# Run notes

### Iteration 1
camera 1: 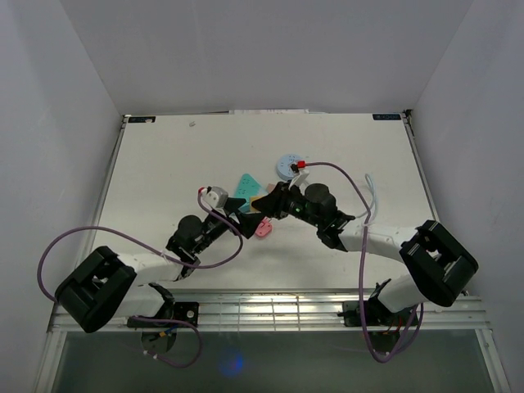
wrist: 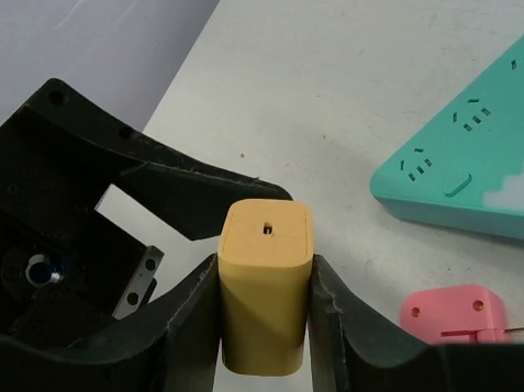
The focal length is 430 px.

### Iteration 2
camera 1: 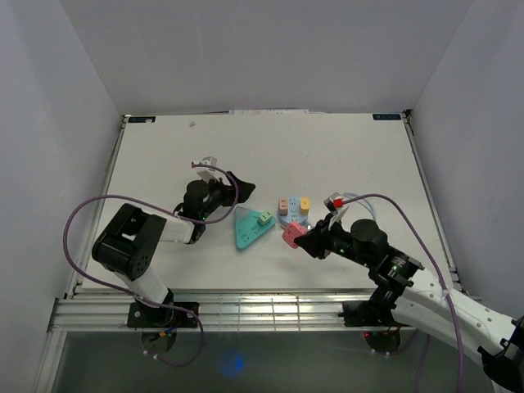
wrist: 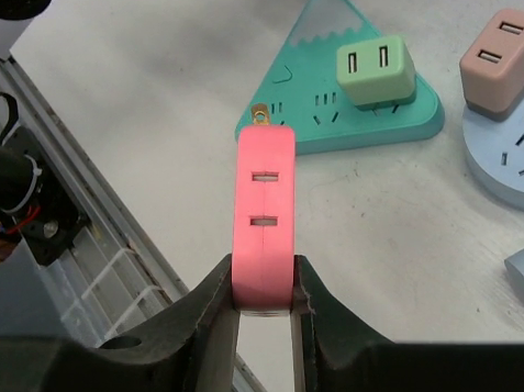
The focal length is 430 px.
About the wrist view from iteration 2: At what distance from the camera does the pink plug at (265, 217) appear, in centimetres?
It's 11.7 centimeters away.
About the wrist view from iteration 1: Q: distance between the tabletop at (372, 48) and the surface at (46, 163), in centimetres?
Straight line: 28.4 centimeters.
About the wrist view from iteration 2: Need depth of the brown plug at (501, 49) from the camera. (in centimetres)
The brown plug at (501, 49) sits about 21.3 centimeters away.
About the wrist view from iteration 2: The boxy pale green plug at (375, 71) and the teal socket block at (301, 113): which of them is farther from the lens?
The teal socket block is the farther one.
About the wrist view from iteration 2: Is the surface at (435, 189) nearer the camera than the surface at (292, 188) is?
No
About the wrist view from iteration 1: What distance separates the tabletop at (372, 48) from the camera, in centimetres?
37.2 centimeters from the camera.
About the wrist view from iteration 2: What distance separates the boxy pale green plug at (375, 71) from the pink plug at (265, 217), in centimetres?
The distance is about 15.9 centimeters.
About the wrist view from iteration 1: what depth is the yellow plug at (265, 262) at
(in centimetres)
It's about 11.8 centimeters away.
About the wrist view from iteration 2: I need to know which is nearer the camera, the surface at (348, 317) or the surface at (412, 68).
The surface at (348, 317), by the look of it.
